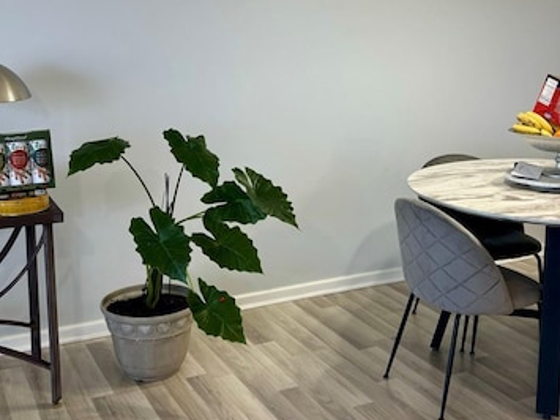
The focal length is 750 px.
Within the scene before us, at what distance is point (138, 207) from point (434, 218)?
142cm

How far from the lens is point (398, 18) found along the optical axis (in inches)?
149

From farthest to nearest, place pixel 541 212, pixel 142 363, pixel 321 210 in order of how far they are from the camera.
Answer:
pixel 321 210
pixel 142 363
pixel 541 212

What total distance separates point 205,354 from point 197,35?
1384mm

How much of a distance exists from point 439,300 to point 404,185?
1.48 m

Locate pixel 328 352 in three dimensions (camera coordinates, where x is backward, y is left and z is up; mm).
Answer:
(-3225, -207, -601)

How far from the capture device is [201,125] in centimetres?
340

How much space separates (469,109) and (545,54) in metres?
0.60

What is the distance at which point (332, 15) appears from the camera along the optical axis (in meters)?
3.61

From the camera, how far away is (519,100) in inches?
167

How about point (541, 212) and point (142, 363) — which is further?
point (142, 363)

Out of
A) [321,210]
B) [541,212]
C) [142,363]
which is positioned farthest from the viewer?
[321,210]

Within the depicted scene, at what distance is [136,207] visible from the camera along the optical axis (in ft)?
11.0

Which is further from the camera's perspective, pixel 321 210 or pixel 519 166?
pixel 321 210

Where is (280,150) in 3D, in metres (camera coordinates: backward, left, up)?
(-3.63, 0.00, 0.29)

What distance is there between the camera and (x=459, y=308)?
259 cm

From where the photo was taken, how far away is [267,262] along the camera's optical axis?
148 inches

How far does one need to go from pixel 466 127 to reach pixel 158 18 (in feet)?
6.03

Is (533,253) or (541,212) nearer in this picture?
(541,212)

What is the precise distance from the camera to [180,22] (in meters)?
3.26

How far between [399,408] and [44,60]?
193 cm

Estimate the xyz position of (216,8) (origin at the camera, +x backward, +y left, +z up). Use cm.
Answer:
(-332, 28, 90)

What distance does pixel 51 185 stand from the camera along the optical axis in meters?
2.72
